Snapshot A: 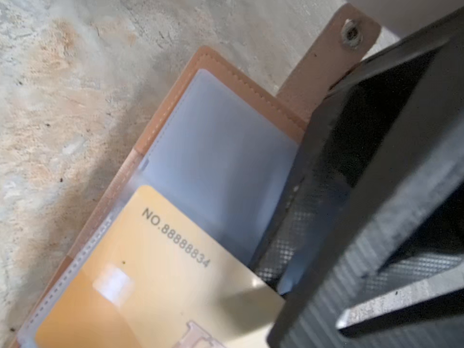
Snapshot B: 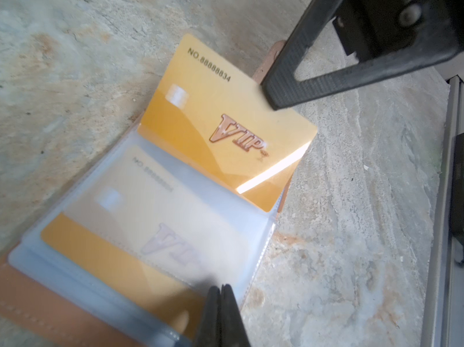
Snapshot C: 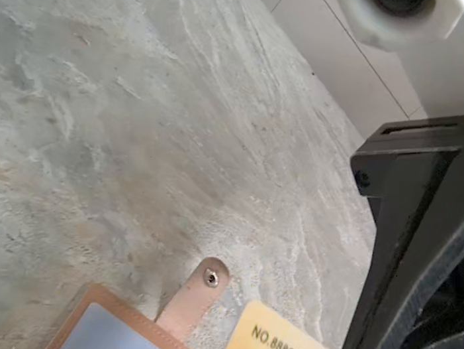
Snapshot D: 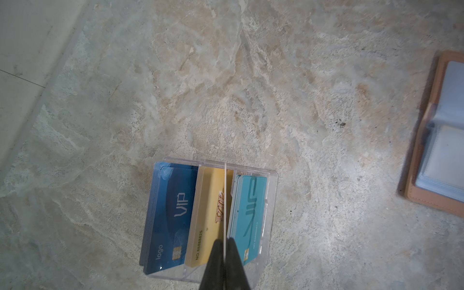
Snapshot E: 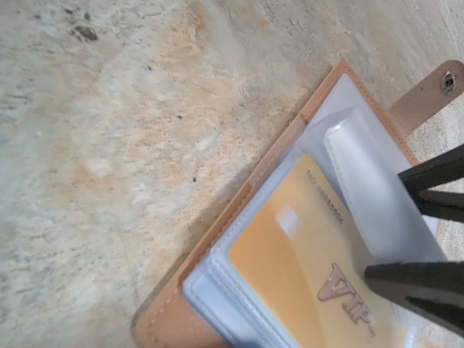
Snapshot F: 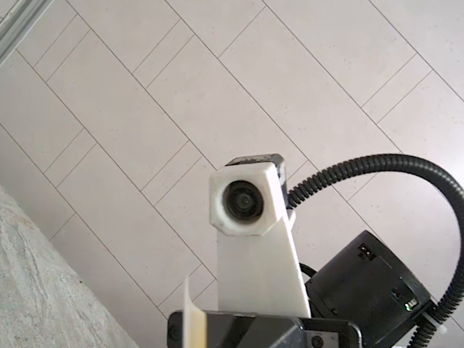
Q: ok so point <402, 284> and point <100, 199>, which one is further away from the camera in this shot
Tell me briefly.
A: Point <100, 199>.
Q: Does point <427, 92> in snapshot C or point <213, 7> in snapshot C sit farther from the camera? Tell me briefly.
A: Farther: point <213, 7> in snapshot C
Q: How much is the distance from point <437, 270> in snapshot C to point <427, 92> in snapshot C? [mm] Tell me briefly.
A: Best guess: 72 mm.
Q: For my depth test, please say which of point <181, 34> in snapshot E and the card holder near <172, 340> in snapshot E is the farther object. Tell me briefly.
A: Point <181, 34> in snapshot E is further.
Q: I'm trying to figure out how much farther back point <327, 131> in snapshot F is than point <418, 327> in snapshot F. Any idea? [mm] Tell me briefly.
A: My estimate is 478 mm.
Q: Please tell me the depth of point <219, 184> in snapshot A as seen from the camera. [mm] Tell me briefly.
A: Roughly 126 mm.
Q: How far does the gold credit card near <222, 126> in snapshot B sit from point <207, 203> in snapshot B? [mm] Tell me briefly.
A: 41 mm
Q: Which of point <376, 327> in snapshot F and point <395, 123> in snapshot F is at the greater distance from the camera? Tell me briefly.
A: Probably point <395, 123> in snapshot F.
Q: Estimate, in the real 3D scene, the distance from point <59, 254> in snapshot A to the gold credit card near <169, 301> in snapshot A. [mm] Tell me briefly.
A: They're about 42 mm apart.
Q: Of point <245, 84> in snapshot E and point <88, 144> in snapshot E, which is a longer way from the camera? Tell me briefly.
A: Point <245, 84> in snapshot E.
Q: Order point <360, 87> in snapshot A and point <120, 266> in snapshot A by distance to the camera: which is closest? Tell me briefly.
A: That would be point <120, 266> in snapshot A.
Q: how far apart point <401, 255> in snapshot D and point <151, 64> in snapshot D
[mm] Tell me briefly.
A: Somewhere around 375 mm.
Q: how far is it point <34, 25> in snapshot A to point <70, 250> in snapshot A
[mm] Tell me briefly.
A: Approximately 91 mm.
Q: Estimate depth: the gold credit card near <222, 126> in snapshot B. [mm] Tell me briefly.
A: The camera is 108 mm from the gold credit card near <222, 126> in snapshot B.
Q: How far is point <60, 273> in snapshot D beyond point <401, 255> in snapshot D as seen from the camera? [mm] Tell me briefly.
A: Roughly 48 mm farther from the camera.
